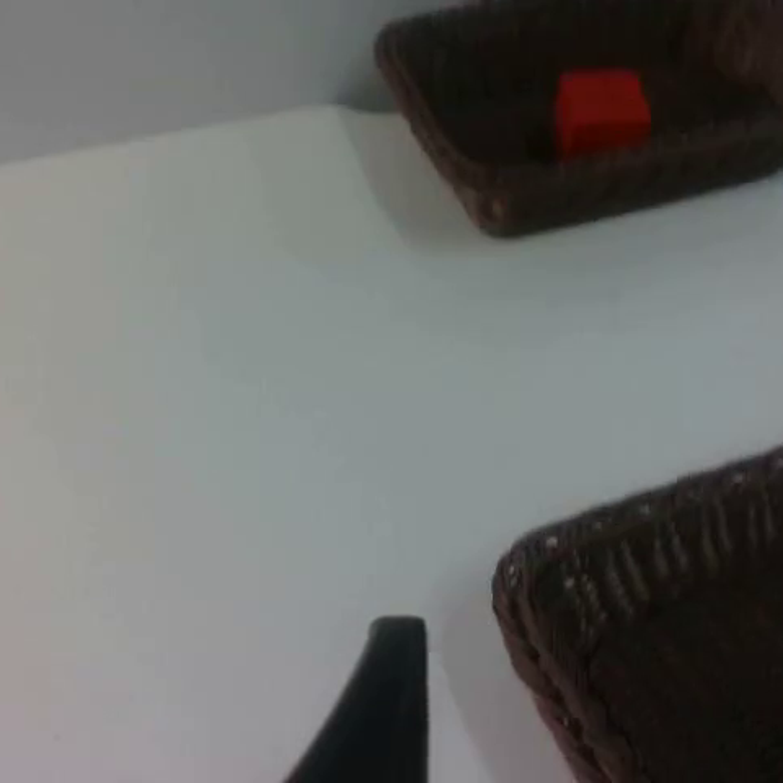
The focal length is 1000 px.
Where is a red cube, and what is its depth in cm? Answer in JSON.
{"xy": [602, 105], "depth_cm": 62.4}
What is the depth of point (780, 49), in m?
0.69
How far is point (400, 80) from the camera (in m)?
0.64
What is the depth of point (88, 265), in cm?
64.0
